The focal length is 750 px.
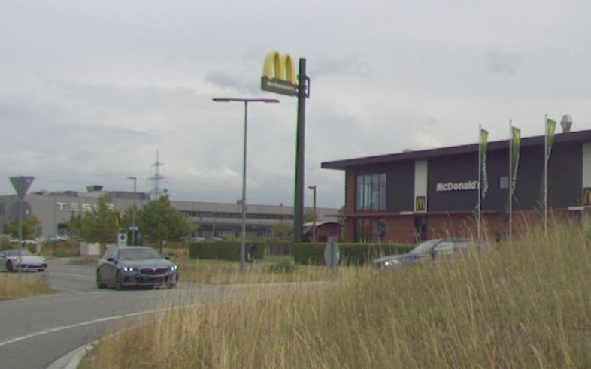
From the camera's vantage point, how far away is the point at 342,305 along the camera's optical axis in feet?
35.1

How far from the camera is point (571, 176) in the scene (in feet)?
170

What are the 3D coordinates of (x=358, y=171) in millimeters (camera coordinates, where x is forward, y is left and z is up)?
(74773, -6388, 1252)

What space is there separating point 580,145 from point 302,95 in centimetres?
3436

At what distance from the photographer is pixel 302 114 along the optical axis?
79.0 m

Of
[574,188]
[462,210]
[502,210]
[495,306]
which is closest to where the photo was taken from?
[495,306]

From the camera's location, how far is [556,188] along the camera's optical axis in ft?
174

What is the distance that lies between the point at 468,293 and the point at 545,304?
128cm

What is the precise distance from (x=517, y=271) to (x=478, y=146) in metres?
45.2

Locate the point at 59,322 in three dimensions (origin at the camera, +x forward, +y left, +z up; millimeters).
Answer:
(14816, 4159, -2439)

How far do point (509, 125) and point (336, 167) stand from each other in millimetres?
26527

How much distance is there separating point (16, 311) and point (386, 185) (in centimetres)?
5529

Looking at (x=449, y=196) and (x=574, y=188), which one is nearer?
(x=574, y=188)

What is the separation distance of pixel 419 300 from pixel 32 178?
65.4 ft

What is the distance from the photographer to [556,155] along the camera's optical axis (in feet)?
174

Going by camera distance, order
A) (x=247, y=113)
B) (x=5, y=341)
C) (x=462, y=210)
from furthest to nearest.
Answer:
(x=462, y=210) → (x=247, y=113) → (x=5, y=341)

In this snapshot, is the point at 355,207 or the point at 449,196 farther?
the point at 355,207

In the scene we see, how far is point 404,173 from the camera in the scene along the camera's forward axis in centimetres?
6898

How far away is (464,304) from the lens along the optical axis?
7.94 metres

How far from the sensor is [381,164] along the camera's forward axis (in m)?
69.3

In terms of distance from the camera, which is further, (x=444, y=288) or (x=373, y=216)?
(x=373, y=216)

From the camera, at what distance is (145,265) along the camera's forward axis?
89.3 ft

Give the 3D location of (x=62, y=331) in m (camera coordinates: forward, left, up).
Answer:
(12.93, 3.60, -2.27)
